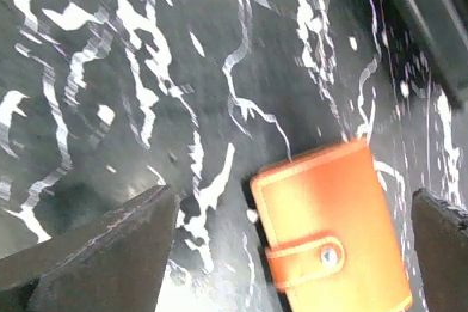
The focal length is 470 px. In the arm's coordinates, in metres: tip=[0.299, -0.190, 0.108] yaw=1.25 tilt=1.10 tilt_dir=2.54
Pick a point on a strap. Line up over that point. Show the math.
Strap: pixel (301, 262)
Going straight down, the gripper lands at: (195, 202)
Offset right in the picture: about 0.053 m
Offset up in the picture: about -0.031 m
Picture right, in the arm's axes = (cos(yaw), sin(yaw)) = (cos(1.25), sin(1.25)) = (0.315, 0.949)
Picture up, in the arm's axes = (-sin(yaw), cos(yaw)) = (-0.949, 0.315)
Move = offset right * picture right + offset up * picture up = 0.053 * (0.315, 0.949) + (-0.031) * (-0.949, 0.315) = (0.046, 0.041) m
Goal = tip + move = (0.299, -0.190) + (0.046, 0.041) = (0.345, -0.149) m
Distance to move = sqrt(0.046^2 + 0.041^2) = 0.062 m
Lined up already (within 0.02 m)? 0.062 >= 0.02, so no
